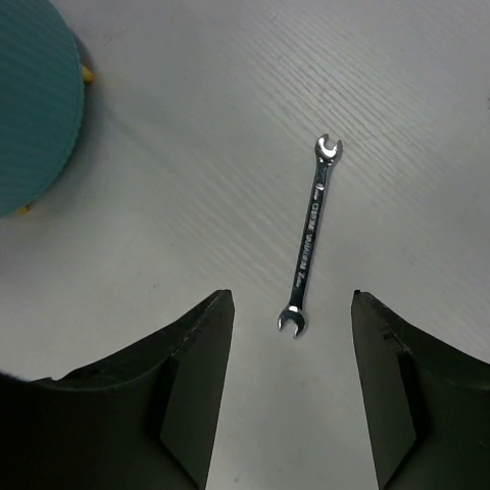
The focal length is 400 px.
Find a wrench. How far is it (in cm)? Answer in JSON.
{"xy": [292, 313], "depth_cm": 21.7}
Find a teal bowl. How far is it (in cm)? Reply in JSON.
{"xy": [25, 82], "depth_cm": 16.9}
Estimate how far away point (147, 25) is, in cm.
22.9
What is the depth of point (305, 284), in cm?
21.6
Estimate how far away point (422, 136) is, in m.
0.21
